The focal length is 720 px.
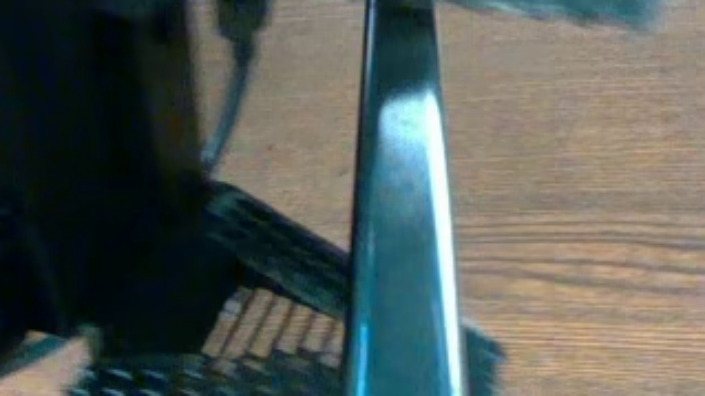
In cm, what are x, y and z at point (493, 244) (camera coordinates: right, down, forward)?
(7.0, 2.3, 34.8)

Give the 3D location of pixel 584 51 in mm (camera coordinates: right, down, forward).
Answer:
(123, -77, 370)

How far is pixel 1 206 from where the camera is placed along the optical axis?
0.371ft

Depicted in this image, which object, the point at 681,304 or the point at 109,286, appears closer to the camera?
the point at 109,286

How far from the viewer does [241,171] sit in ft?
1.362

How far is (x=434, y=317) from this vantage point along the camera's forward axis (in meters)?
0.081

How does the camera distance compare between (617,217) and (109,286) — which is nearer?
(109,286)

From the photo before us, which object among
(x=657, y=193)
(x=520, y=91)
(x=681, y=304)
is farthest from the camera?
(x=520, y=91)

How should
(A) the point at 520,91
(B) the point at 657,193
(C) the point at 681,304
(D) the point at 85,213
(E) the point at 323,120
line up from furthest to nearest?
(E) the point at 323,120 → (A) the point at 520,91 → (B) the point at 657,193 → (C) the point at 681,304 → (D) the point at 85,213

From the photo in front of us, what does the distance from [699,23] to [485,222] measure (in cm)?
15.2

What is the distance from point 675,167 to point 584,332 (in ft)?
0.299

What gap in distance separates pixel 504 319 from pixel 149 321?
0.742 feet

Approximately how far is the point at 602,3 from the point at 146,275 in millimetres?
105

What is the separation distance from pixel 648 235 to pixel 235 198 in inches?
9.13

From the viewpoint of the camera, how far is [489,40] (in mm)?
393

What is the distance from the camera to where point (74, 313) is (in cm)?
13.7

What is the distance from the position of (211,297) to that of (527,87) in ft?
0.886

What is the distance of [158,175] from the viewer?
150 mm

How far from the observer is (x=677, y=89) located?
1.134ft

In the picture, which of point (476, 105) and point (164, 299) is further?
point (476, 105)

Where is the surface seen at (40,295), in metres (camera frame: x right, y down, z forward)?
(-0.056, 0.017, 0.133)

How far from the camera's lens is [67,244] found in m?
0.134

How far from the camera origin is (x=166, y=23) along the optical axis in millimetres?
139
